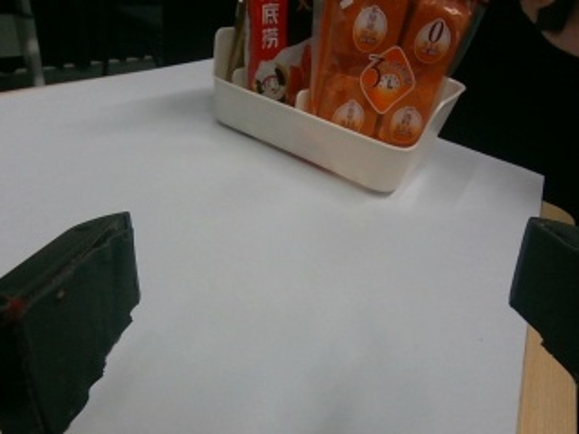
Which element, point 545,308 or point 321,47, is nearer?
point 545,308

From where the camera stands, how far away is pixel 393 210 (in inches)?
13.80

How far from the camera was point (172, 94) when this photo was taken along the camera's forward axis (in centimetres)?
47.4

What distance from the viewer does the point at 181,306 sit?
8.66 inches

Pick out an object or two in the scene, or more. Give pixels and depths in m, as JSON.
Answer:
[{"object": "bin", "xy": [330, 143], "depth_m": 0.360}, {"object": "red packet", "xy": [270, 42], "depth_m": 0.367}, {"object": "orange pack", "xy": [384, 62], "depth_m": 0.322}]

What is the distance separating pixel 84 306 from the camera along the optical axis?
0.234 ft

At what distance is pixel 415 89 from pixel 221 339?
0.803 feet

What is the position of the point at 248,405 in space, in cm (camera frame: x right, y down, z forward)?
(-1.9, 8.7, 18.1)

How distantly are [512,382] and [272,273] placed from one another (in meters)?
0.153

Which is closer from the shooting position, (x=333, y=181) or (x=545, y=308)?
(x=545, y=308)

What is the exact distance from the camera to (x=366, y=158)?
1.140ft

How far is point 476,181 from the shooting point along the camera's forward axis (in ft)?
1.430

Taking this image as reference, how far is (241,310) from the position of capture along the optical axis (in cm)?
22.6

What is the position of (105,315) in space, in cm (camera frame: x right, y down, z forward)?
(-3.7, 2.0, 7.9)

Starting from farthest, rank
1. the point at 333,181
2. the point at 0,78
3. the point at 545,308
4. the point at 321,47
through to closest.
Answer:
the point at 0,78 → the point at 333,181 → the point at 321,47 → the point at 545,308

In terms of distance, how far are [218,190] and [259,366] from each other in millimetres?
163

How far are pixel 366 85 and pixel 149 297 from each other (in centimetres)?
24.3

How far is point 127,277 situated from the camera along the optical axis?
0.086 m
